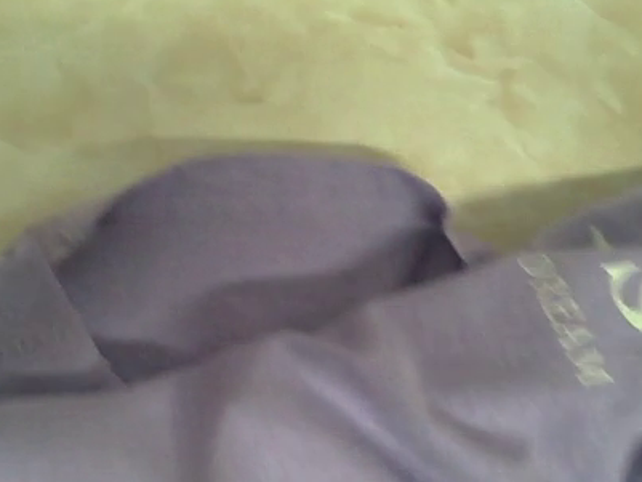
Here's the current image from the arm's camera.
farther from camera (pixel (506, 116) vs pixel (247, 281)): pixel (506, 116)
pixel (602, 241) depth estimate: 0.227 m
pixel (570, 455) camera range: 0.168 m
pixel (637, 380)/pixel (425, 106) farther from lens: pixel (425, 106)
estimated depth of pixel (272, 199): 0.208 m
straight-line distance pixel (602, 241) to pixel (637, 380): 0.062 m
